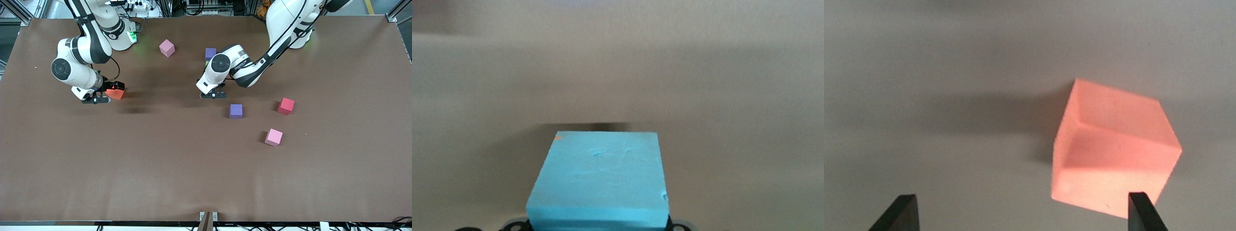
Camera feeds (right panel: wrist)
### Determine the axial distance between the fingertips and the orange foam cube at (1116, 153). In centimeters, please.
About 3.4 cm.

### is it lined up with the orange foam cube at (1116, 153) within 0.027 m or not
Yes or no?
No.

